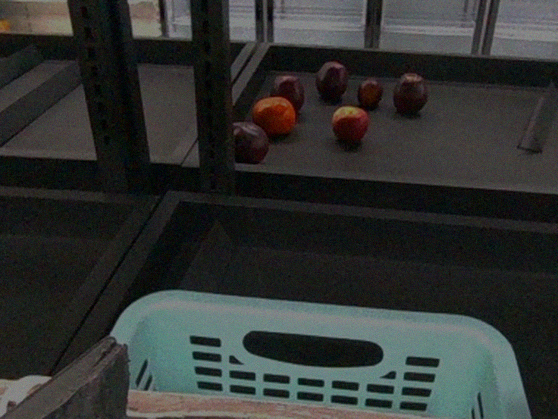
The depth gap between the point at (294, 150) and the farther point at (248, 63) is 27 cm.
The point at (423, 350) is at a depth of 44 cm.
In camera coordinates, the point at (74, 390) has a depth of 8 cm.
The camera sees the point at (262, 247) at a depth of 87 cm.
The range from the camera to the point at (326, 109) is 141 cm.
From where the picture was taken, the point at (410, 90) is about 133 cm away.
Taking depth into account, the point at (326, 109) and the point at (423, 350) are 102 cm apart.
